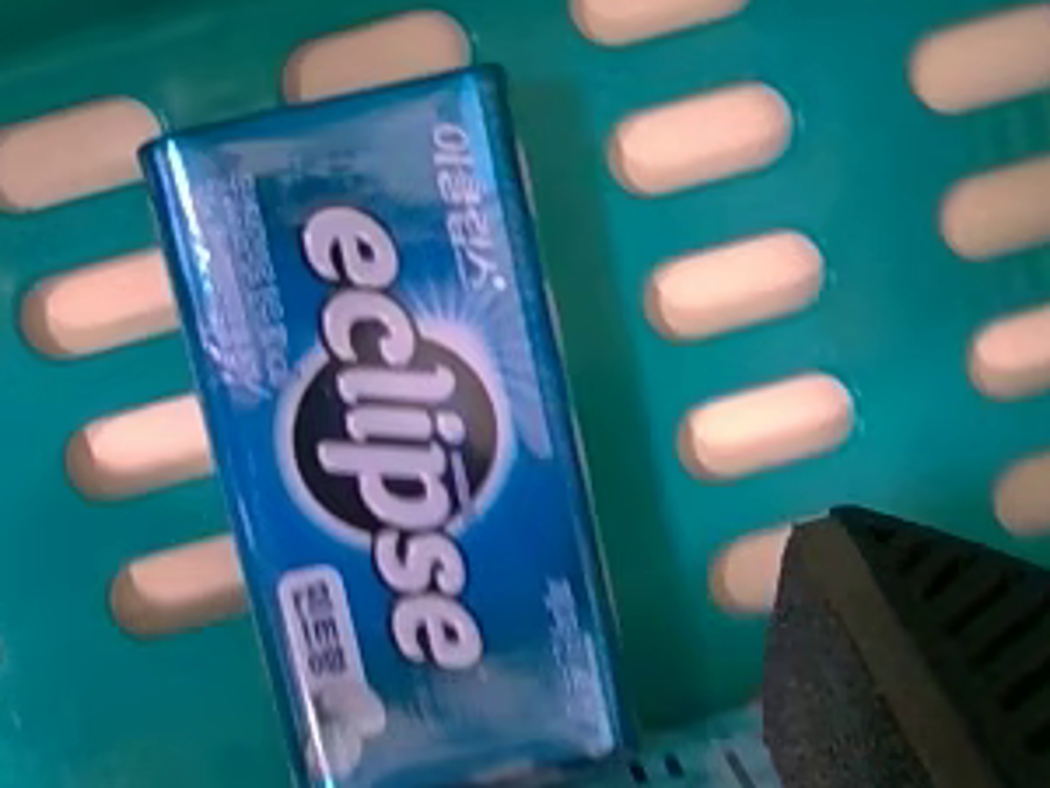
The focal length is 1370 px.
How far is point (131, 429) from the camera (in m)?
0.166
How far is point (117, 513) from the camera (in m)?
0.167
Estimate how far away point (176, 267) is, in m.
0.144
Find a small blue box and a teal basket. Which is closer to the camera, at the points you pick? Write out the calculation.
Small blue box: at (351, 239), depth ≈ 14.2 cm
Teal basket: at (981, 1), depth ≈ 16.2 cm
Compare the depths: 14.2 < 16.2
Answer: small blue box
